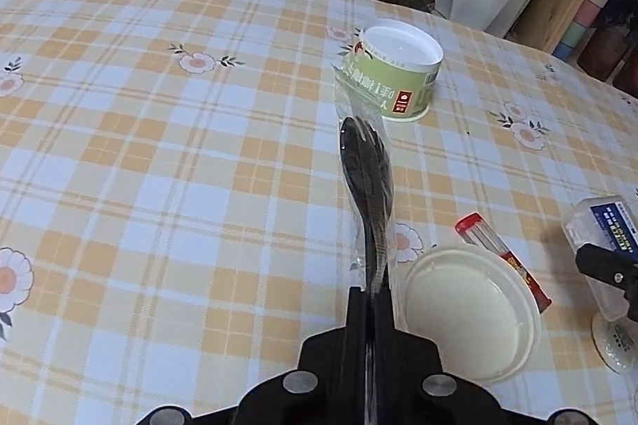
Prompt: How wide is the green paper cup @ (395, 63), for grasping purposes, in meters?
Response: My estimate is 0.073m.

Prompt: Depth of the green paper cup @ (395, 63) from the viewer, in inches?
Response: Looks like 12.6in.

